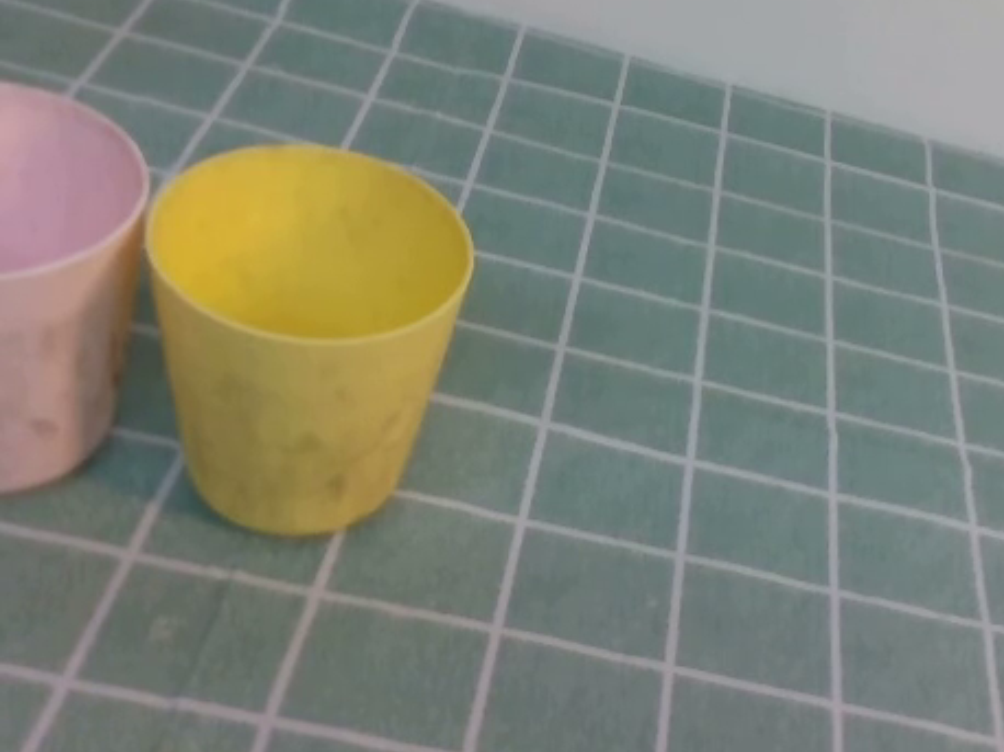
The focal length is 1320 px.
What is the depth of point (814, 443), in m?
0.422
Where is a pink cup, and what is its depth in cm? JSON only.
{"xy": [55, 318], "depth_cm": 30.3}
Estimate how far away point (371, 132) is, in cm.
47.9
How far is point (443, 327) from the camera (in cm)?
31.8
